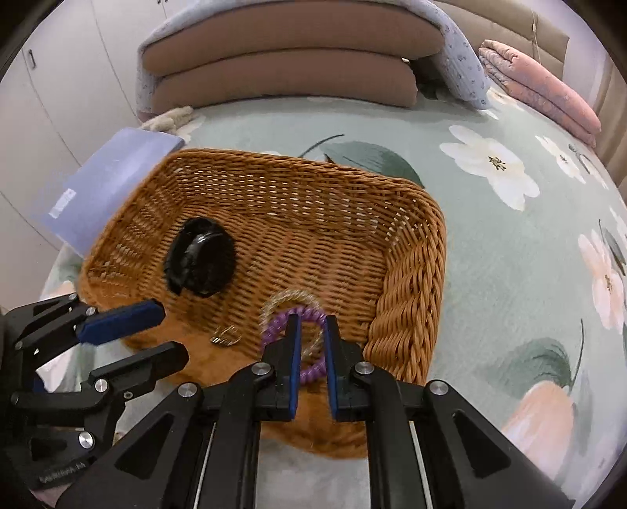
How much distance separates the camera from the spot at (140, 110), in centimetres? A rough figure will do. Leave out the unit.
44
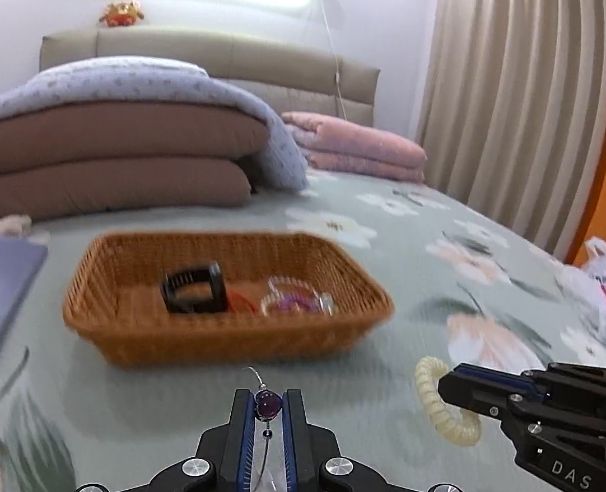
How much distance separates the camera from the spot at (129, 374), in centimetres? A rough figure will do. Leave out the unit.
25
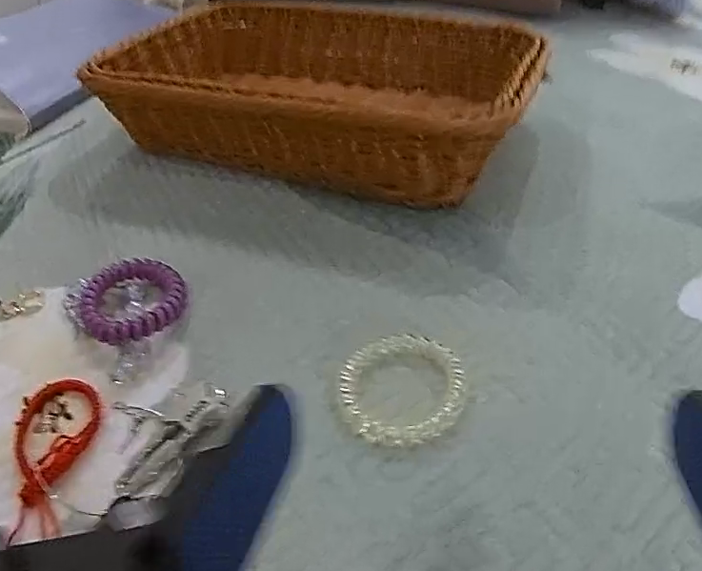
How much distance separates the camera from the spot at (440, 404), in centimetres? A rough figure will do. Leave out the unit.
21
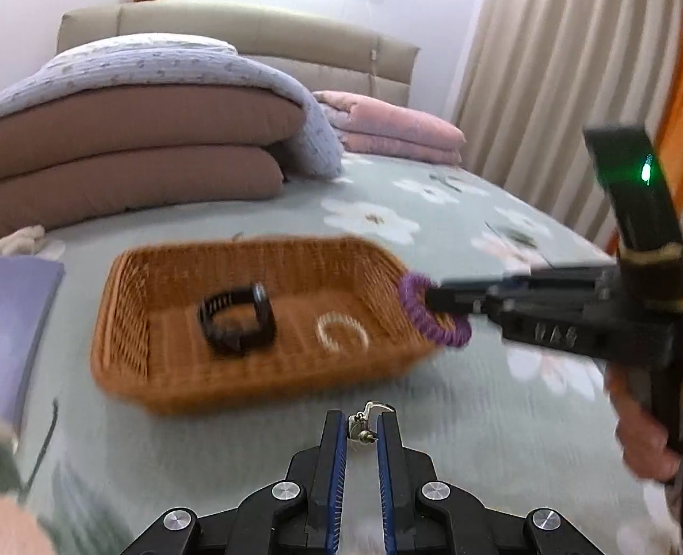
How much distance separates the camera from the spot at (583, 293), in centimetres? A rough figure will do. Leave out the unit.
14
